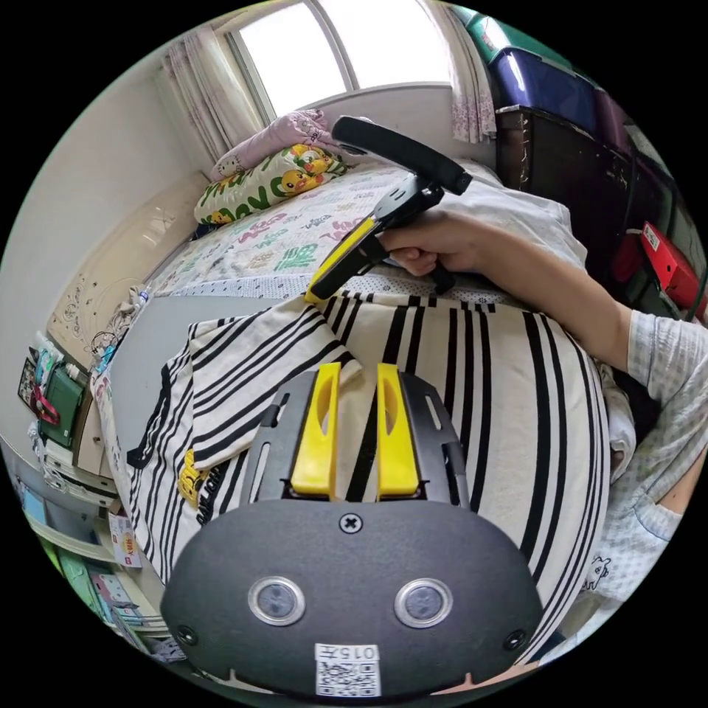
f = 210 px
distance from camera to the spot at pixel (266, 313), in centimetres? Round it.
About 37 cm from the camera.

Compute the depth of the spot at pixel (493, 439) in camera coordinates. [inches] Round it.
I'd estimate 7 in.

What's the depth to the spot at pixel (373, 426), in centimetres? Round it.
Roughly 23 cm from the viewpoint.

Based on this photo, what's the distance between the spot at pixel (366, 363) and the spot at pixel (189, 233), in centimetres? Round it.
Roughly 293 cm in a straight line.

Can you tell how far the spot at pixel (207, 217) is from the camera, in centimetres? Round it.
133 cm or so.

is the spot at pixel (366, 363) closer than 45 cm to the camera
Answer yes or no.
Yes.

